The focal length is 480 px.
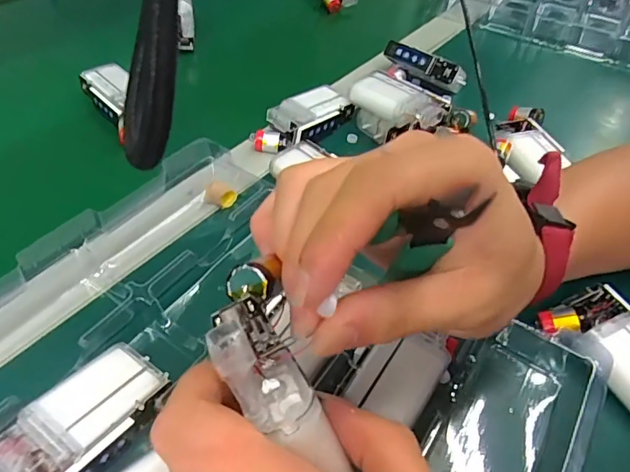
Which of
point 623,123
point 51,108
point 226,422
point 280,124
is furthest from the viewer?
point 51,108

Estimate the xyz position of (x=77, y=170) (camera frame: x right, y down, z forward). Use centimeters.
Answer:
(-36.7, -10.1, 72.4)

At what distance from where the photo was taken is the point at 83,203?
0.738 m

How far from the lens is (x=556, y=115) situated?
559 millimetres

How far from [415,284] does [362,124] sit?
0.277 metres

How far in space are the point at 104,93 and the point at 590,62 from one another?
0.513 meters

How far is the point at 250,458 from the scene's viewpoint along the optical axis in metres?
0.125

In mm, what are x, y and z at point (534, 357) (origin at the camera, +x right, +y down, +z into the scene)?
(120, 67, 267)

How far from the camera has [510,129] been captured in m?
0.420

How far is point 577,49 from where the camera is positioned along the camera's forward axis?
54.8 centimetres

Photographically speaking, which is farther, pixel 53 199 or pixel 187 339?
pixel 53 199

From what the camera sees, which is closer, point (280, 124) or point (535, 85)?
point (280, 124)

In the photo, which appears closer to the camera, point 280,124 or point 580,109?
point 280,124

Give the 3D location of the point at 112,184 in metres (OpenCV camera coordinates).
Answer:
(-0.322, -0.082, 0.749)

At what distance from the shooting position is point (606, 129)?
538mm

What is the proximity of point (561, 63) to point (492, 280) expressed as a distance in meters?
0.488

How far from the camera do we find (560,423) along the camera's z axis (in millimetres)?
256

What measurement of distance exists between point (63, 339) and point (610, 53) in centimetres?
59.8

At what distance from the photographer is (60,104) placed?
683 millimetres

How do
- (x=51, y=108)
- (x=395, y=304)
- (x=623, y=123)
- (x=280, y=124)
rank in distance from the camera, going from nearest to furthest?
(x=395, y=304) < (x=280, y=124) < (x=623, y=123) < (x=51, y=108)

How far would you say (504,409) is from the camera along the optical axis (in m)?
0.262

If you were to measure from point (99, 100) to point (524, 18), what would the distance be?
479 mm

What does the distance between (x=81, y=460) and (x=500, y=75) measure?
567mm
